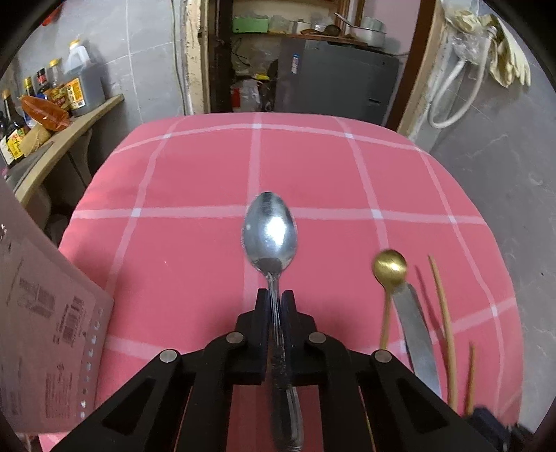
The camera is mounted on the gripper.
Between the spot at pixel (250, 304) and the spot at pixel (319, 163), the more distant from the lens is the spot at pixel (319, 163).
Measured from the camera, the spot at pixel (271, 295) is 0.122 m away.
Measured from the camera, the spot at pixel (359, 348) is 0.111 m away.
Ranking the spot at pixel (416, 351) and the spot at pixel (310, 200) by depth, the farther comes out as the spot at pixel (310, 200).
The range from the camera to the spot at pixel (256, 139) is 0.196 m.
